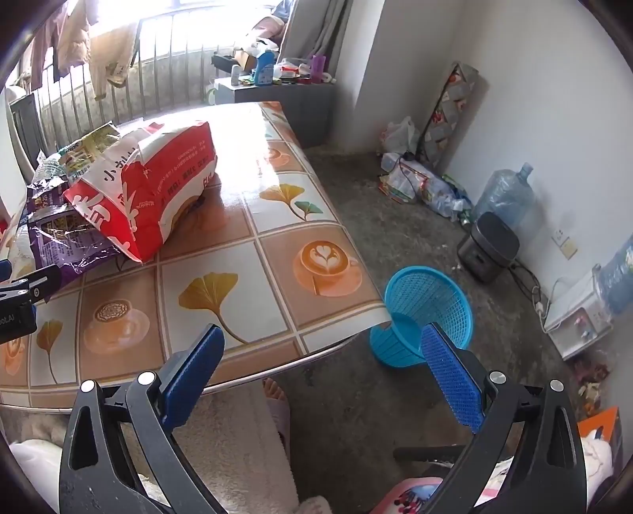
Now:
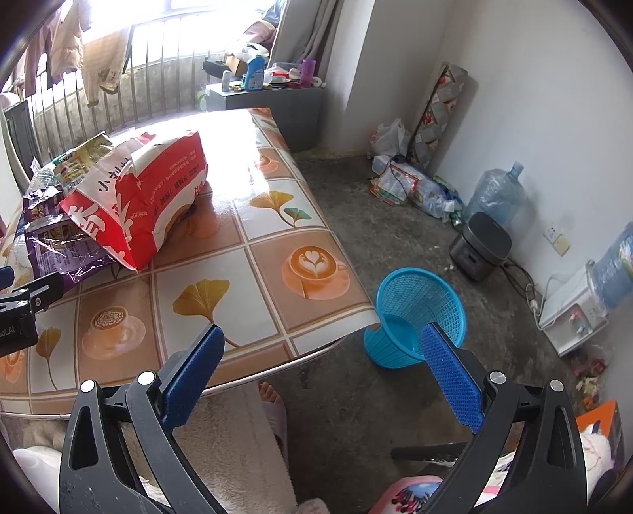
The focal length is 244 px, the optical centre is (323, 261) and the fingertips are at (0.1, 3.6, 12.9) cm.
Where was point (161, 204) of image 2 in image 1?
[168, 195]
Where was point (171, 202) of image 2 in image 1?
[179, 193]
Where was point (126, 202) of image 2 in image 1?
[132, 191]
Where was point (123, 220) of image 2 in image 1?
[129, 210]
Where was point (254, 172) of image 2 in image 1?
[263, 166]
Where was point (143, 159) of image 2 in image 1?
[151, 148]
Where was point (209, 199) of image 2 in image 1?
[217, 191]
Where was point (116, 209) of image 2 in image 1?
[122, 199]
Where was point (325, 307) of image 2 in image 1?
[337, 303]
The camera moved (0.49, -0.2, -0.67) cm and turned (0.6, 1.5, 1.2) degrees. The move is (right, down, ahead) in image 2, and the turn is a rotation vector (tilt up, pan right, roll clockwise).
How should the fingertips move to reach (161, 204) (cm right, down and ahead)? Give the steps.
Same point in image 1: (168, 195)
Lens distortion: too large to triangulate
Estimated depth ≈ 18.0 cm
Right of the camera ≈ -14.6 cm
Down from the camera ≈ -5.1 cm
From the fingertips = (right, down, depth) - fingertips = (-14.6, -5.1, 18.0) - (0.1, 3.6, 12.9) = (-14.7, -8.7, 5.1) cm
Would closing now pinch that exact spot? no
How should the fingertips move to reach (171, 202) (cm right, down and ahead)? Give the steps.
Same point in image 1: (179, 193)
Lens distortion: too large to triangulate
Estimated depth ≈ 19.7 cm
Right of the camera ≈ -14.6 cm
Down from the camera ≈ -5.7 cm
From the fingertips = (right, down, depth) - fingertips = (-14.6, -5.7, 19.7) - (0.1, 3.6, 12.9) = (-14.7, -9.3, 6.8) cm
Would closing now pinch that exact spot? no
